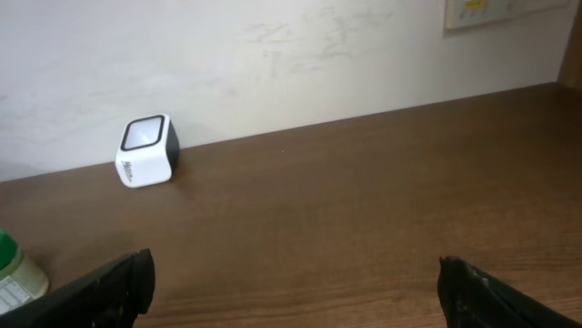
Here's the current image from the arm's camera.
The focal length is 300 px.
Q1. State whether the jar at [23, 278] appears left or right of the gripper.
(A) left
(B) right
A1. A

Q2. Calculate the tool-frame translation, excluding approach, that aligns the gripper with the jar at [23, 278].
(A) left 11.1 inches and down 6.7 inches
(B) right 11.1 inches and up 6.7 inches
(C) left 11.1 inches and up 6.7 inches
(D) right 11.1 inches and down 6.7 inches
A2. A

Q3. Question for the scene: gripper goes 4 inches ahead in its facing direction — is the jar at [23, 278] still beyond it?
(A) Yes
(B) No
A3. A

